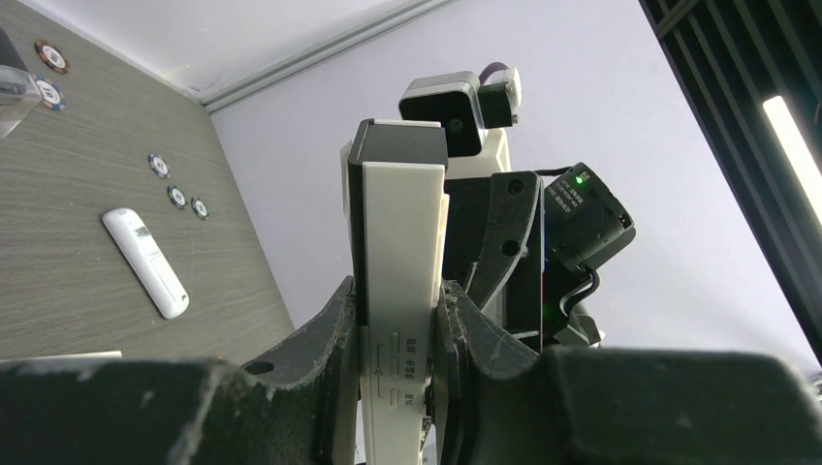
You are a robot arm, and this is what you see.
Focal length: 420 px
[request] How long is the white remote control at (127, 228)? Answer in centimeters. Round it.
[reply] 14 cm
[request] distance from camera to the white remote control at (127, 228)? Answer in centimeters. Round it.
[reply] 48 cm
